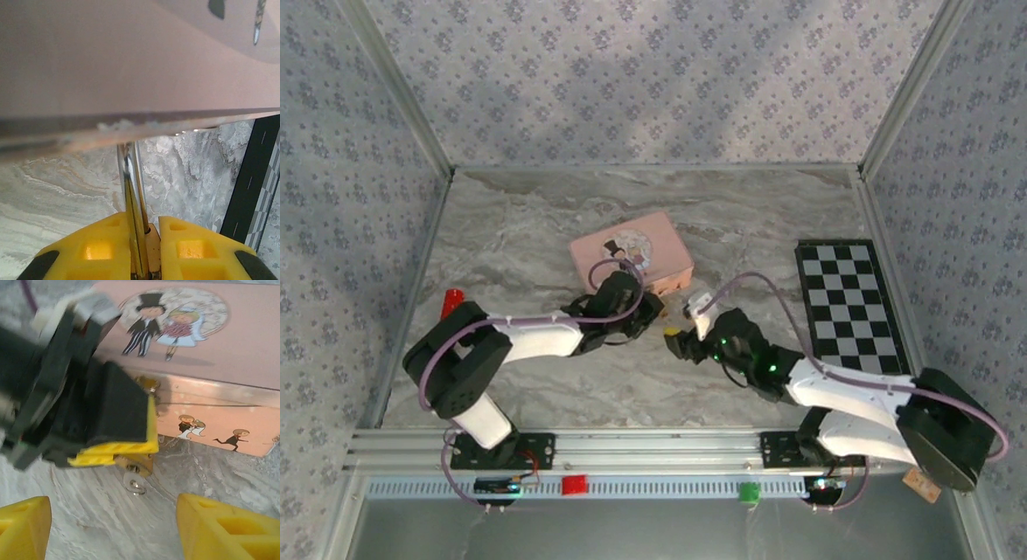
Is the apparent key @ column 134, row 485 still farther away than 9 in along the line the tool tip is pointing? Answer in JSON.
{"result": false}

left or right to line up w/ the apparent key @ column 134, row 485? Answer in JSON.
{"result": "right"}

